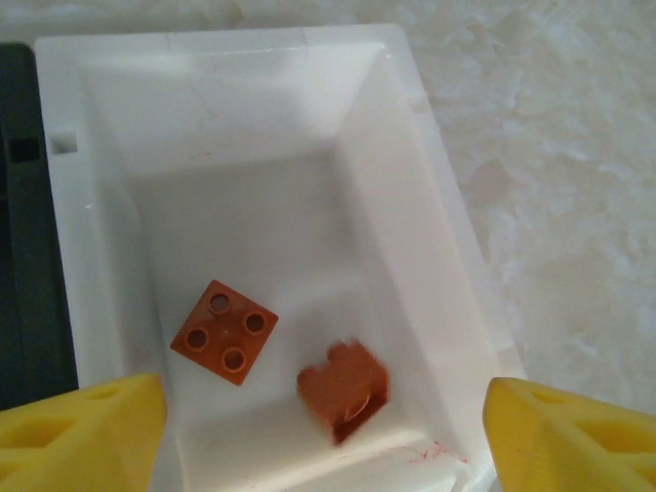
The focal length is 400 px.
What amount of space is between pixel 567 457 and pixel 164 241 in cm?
16.7

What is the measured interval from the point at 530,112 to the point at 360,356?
0.654 ft

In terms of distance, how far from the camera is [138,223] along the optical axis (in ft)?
0.577

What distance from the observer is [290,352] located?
7.30 inches

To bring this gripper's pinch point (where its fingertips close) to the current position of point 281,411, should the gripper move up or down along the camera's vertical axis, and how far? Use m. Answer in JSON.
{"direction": "down", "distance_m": 0.038}

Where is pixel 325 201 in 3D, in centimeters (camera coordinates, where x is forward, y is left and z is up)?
(20.5, -0.2, 2.4)

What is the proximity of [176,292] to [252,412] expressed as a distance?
6.3 centimetres

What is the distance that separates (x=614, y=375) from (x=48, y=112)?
0.933 feet

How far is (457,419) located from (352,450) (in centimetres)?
5.8

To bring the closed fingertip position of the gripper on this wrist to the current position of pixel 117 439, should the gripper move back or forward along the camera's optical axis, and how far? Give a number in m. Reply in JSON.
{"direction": "back", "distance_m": 0.020}

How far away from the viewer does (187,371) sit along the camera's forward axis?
0.174m

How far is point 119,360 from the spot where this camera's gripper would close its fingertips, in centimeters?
5.3

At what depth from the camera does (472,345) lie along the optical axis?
130 mm

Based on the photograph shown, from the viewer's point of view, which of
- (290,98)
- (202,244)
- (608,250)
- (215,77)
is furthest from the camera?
(608,250)

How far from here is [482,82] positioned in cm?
25.4

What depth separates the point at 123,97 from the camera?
13.4cm

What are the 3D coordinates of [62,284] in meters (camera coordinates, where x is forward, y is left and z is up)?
(0.103, 0.067, -0.009)

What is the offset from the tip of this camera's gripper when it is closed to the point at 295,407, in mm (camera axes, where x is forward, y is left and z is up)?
(86, 12, -36)

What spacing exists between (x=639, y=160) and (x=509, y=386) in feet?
0.876

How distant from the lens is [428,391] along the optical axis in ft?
0.535

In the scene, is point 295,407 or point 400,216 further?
point 295,407

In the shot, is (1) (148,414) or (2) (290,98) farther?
(2) (290,98)

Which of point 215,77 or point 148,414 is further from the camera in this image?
point 215,77

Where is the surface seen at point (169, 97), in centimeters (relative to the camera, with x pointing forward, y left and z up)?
(14.2, 5.4, 5.4)

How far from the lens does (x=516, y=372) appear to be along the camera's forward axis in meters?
0.123

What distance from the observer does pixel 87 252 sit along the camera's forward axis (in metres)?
0.106

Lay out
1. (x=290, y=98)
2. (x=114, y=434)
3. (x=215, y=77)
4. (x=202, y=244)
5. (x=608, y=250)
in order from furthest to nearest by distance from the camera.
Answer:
(x=608, y=250), (x=202, y=244), (x=290, y=98), (x=215, y=77), (x=114, y=434)
